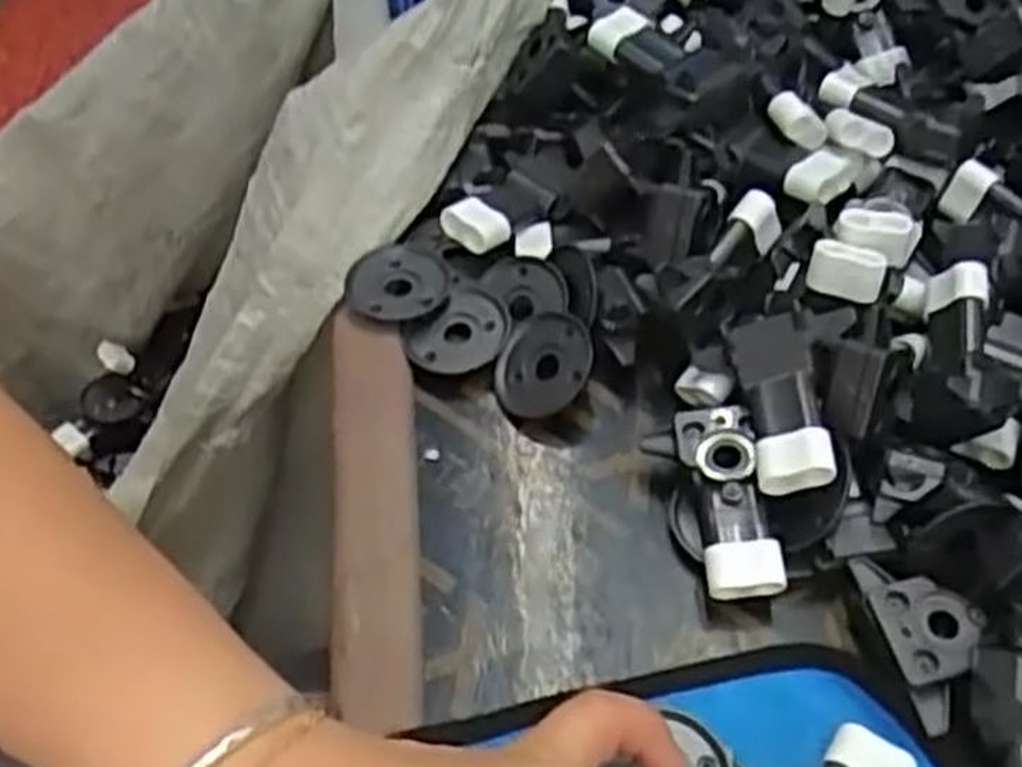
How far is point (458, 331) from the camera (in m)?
0.425
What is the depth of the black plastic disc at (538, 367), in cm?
42.1
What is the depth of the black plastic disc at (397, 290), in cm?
43.8
